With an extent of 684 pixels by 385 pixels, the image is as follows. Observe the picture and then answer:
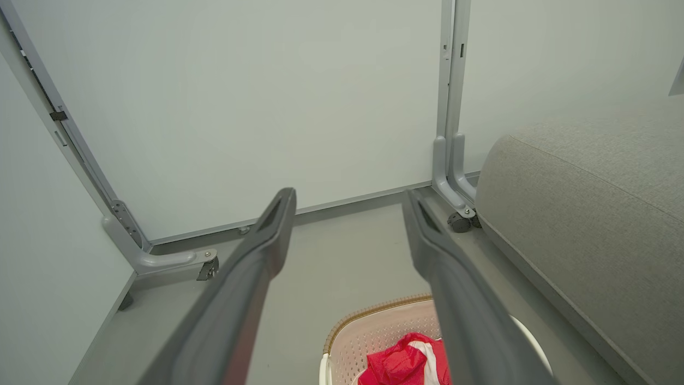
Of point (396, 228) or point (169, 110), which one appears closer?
point (169, 110)

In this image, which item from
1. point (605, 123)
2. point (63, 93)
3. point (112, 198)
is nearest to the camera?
point (605, 123)

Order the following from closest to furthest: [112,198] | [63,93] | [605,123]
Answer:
[605,123] → [63,93] → [112,198]

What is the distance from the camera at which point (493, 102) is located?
0.816 metres

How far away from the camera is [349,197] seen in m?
0.884

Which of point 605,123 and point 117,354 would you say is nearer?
point 605,123

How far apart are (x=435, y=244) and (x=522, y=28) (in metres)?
0.930

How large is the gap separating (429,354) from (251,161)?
0.617 m

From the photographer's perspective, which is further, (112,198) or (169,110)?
(112,198)

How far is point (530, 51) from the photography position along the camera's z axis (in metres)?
0.755

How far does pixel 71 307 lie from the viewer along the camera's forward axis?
50.1 centimetres

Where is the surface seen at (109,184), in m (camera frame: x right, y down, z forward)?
(-0.628, -0.020, 0.700)

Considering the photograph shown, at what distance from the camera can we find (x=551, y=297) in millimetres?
512

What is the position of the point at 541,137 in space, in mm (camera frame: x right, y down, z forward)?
(399, -109, 522)

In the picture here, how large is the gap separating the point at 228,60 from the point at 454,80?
2.006 ft

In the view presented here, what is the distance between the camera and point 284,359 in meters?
0.557

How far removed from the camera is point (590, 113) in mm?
553

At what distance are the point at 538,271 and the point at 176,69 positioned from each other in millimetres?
895

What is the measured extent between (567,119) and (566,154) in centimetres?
14.2

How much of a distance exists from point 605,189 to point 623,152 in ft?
0.279

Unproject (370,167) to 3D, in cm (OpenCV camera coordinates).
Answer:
(9.2, -7.9, 84.4)

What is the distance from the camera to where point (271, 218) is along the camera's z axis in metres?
0.091

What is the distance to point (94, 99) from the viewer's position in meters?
0.593
